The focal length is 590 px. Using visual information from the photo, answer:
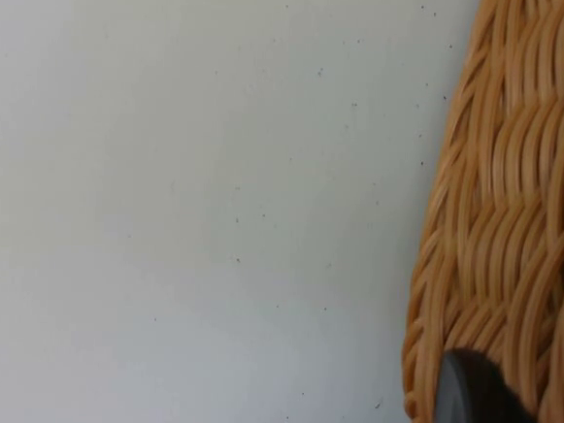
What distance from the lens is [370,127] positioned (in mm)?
216

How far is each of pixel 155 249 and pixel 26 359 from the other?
51mm

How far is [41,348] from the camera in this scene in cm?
18.8

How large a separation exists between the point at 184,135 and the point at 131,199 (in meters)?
0.028

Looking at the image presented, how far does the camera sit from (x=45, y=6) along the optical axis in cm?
17.9

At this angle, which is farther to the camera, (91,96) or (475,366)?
(91,96)

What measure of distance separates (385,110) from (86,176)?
0.346ft

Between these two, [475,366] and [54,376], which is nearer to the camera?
[475,366]

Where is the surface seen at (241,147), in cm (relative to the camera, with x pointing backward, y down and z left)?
(-21.1, -2.3, 1.4)

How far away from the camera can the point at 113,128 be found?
191 millimetres

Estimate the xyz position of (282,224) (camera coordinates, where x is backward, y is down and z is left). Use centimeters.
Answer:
(-21.7, 0.5, 0.0)

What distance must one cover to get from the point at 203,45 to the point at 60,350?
0.360 feet

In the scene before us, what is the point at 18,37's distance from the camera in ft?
0.579

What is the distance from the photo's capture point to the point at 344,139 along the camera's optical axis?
0.711 feet

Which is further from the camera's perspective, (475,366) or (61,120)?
(61,120)

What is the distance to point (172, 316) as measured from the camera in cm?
20.6

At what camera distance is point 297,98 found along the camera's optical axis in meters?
0.217

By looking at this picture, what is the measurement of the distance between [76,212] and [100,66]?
0.046m

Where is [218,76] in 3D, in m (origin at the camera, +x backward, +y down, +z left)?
(-0.206, -0.046, 0.022)

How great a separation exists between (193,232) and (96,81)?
0.190 ft

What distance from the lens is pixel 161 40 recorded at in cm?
19.5
